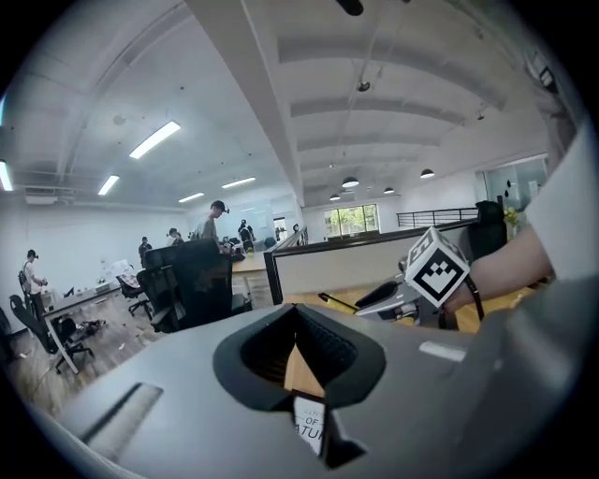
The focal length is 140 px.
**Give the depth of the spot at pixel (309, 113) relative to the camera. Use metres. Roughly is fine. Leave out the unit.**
2.64

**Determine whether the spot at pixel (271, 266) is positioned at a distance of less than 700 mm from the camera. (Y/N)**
N

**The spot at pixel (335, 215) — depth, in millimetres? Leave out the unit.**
6814

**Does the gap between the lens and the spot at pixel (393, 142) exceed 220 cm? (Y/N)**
Y

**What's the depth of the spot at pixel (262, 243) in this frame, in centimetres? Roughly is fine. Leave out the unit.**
554

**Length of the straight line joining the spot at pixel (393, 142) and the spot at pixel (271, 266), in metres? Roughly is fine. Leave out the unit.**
5.97

